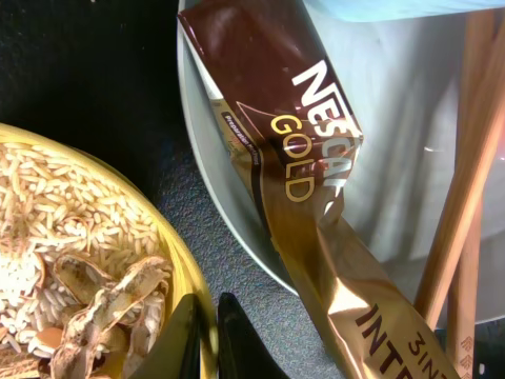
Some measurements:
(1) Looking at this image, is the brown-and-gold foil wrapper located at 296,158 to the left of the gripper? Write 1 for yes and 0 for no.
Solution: 0
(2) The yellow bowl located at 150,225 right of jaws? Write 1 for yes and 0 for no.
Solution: 0
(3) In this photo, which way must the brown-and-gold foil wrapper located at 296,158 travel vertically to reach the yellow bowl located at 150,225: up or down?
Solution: down
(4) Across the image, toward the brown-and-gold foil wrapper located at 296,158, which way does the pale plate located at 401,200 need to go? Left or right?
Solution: left
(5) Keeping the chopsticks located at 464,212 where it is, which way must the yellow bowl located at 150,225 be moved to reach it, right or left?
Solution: right
